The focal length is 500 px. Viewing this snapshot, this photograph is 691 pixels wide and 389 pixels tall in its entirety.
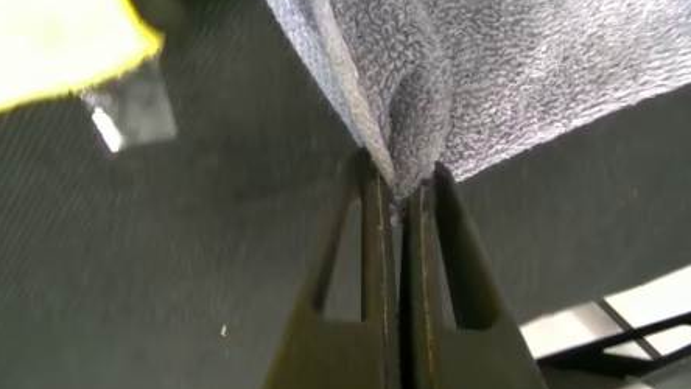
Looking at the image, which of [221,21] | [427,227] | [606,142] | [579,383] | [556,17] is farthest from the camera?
[579,383]

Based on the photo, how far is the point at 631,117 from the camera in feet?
0.656

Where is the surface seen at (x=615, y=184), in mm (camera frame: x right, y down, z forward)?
(116, -4, 219)

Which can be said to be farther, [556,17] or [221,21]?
[556,17]

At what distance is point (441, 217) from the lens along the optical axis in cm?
10.4

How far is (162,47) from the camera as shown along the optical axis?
0.394 feet

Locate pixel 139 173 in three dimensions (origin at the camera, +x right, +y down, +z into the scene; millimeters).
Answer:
(-55, -6, 134)

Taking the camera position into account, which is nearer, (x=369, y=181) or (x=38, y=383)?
(x=369, y=181)

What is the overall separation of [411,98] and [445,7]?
1.02 inches

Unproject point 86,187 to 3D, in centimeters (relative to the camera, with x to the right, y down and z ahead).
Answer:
(-6.8, -0.2, 13.0)

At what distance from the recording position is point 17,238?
13.0 cm

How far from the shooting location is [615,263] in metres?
0.255

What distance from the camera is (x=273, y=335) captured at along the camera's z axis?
0.612 feet

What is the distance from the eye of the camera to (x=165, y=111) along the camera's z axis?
5.04 inches

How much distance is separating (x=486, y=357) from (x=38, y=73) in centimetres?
10.9

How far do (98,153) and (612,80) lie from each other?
0.517 feet

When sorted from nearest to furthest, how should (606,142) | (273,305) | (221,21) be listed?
(221,21)
(273,305)
(606,142)

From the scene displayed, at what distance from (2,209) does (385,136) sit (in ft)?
0.322

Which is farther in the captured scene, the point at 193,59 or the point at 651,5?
the point at 651,5

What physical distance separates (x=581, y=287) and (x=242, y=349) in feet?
0.569

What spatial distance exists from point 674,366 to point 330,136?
32.0 cm

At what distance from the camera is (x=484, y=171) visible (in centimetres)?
18.4

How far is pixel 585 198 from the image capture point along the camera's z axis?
217 millimetres
